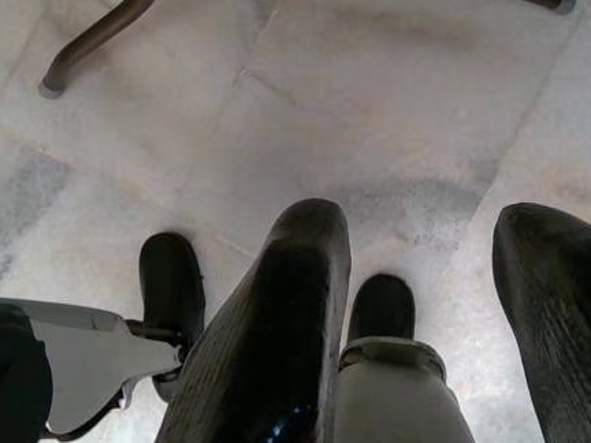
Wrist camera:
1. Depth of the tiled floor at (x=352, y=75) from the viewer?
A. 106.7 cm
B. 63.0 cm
B
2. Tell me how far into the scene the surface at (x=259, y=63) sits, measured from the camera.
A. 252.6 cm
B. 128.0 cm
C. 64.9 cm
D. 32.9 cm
C
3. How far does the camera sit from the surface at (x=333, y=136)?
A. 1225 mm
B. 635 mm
B
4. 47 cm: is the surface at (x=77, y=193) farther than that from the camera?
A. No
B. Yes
B
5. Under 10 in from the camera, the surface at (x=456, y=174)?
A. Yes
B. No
B
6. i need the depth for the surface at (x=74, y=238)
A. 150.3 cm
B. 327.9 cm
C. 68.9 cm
C
